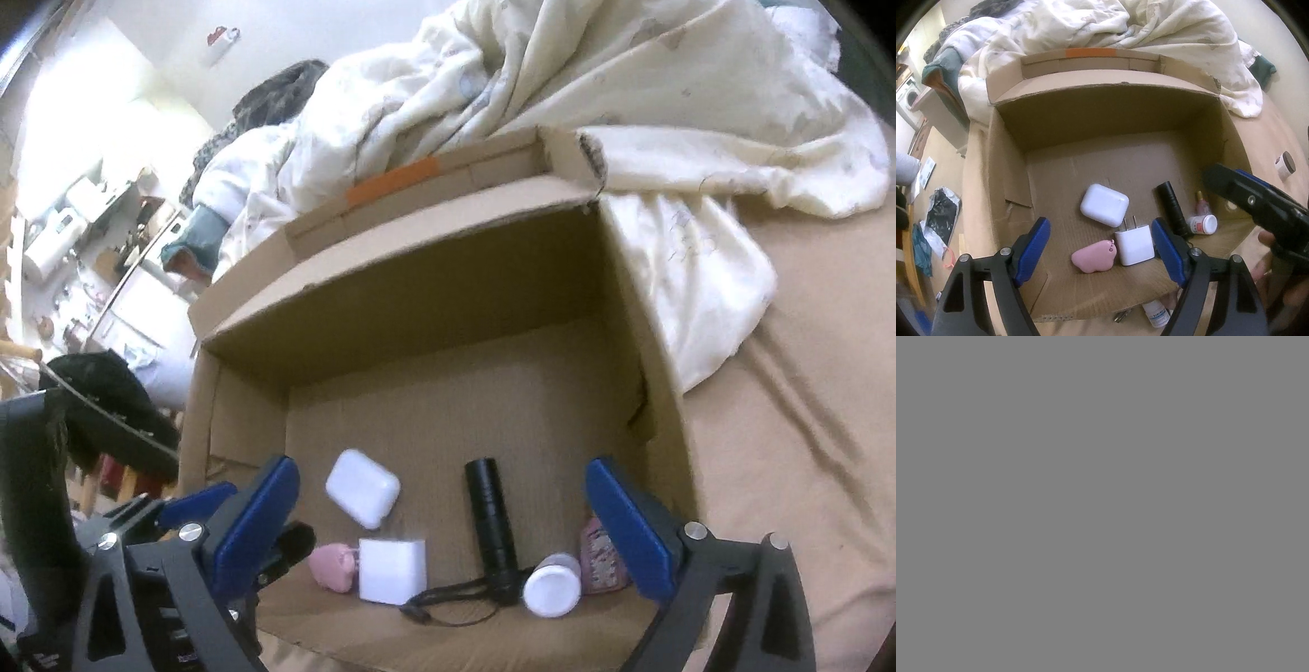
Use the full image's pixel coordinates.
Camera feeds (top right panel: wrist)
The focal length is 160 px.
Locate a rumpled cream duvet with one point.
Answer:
(1128,28)

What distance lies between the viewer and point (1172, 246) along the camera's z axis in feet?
0.258

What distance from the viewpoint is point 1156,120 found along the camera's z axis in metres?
0.209

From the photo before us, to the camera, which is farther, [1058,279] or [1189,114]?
[1189,114]

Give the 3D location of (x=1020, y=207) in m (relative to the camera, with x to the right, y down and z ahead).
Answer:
(-0.083, 0.032, 0.146)

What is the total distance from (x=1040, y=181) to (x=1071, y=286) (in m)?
0.135

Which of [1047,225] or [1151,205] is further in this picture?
[1151,205]

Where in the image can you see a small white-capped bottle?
[1203, 224]

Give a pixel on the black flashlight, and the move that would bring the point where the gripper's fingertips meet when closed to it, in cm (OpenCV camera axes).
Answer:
(1172,209), offset (9.7, 1.1, 6.5)

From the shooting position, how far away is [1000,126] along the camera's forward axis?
0.394 ft

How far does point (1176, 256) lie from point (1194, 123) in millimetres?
235

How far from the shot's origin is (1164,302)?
0.473 ft

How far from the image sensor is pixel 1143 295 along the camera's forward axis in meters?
0.095

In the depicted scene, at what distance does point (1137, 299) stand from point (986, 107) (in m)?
0.274

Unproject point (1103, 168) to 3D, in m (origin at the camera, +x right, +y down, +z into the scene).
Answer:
(0.003, -0.009, 0.215)

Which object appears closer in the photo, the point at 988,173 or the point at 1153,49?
the point at 988,173

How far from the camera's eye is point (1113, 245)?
0.554 feet

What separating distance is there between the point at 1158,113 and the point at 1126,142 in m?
0.064

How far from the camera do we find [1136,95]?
0.149 metres

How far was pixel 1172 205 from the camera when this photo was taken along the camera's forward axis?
197 millimetres

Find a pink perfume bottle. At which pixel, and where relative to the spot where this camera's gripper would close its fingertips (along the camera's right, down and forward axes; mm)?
[1201, 204], offset (157, 10, 79)

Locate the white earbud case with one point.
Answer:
(1104, 205)

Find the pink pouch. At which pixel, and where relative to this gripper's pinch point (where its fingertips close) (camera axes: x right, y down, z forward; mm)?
[1093,258], offset (-8, 60, 33)
